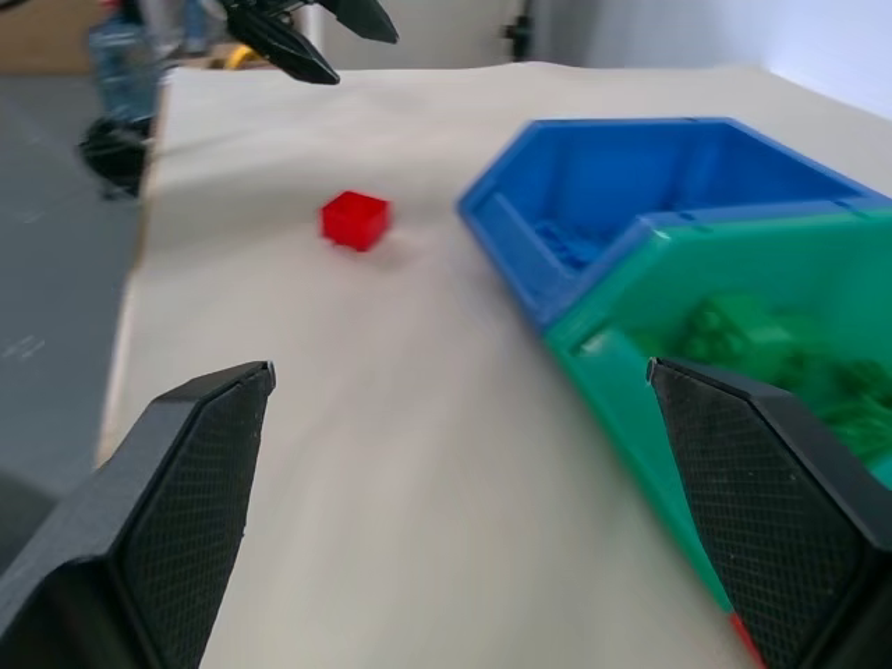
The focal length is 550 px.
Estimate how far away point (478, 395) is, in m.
0.259
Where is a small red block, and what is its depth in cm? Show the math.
Position in the image: (354, 216)
Edge pixels: (320, 210), (385, 229)
Size in pixels = √((385 − 320)² + (229 − 210)²) = 68 px
Real size ≈ 4.1 cm
Depth = focal length × real size ÷ size in pixels = 550 × 4.1 ÷ 68 = 33.2 cm
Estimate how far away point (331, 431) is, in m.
0.242
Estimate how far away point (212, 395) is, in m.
0.078
